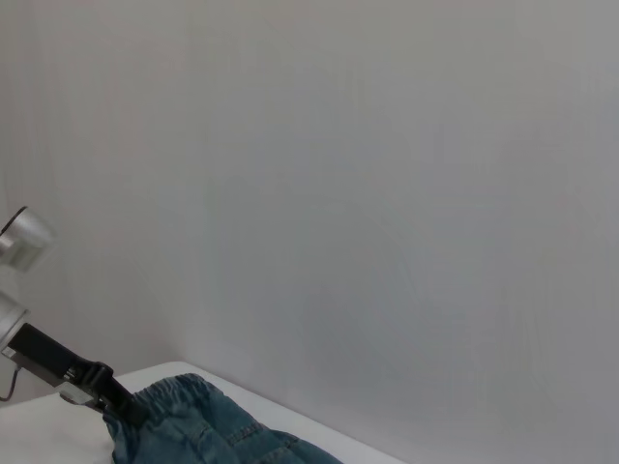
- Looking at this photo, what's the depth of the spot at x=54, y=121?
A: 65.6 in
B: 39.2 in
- B
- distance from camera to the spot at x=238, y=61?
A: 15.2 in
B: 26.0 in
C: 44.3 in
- B
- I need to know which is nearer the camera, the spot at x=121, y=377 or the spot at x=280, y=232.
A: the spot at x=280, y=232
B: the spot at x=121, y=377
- A
